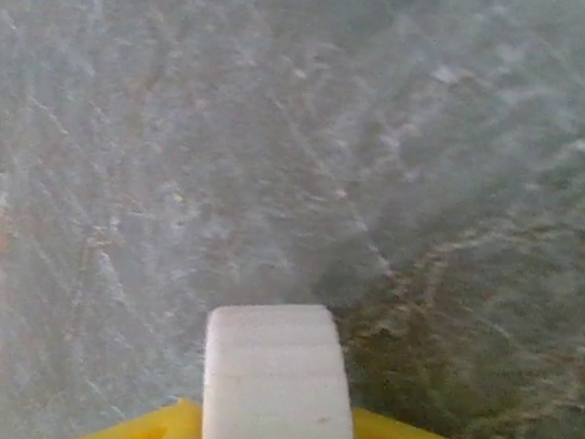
Check: pixel 498,45 nearer than 3cm to camera? Answer yes or no. Answer: no
does pixel 231,287 sit closer to the lens than pixel 433,191 does
Answer yes or no. Answer: no
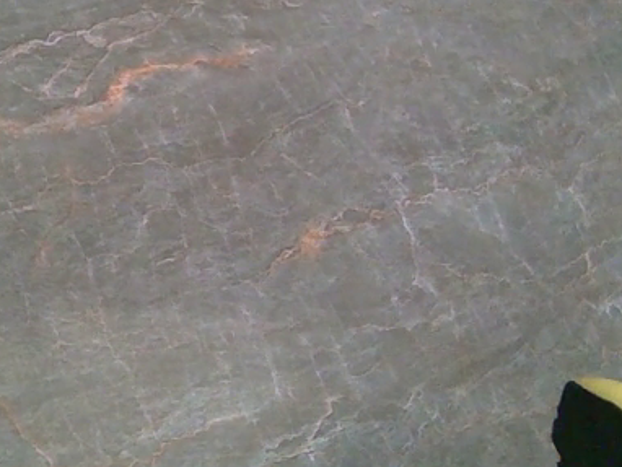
Check: pixel 152,306 nearer than 10cm to camera? Answer yes or no. Answer: no
does pixel 570,432 sit closer to the lens than pixel 407,222 does
Answer yes or no. Answer: yes
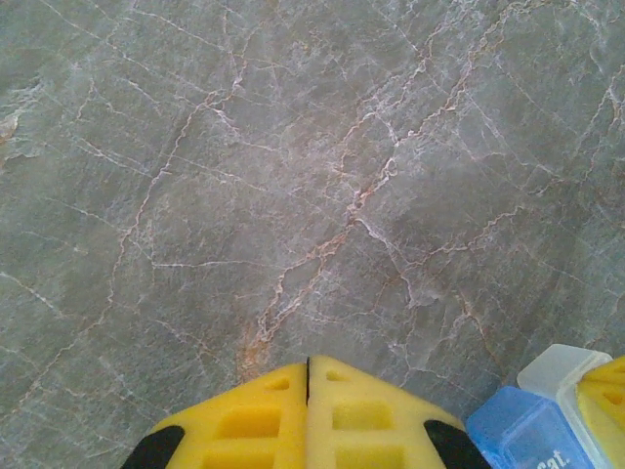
Check: pixel 135,171 nearer than 28cm to camera? Answer yes or no. Answer: yes
does pixel 71,434 sit closer to the lens than pixel 379,23 does
Answer yes or no. Answer: yes
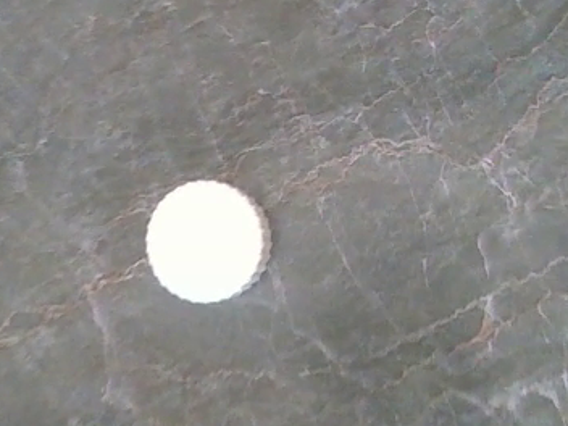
Check: pixel 350,105 nearer than 9cm to camera? Answer yes or no. Answer: no
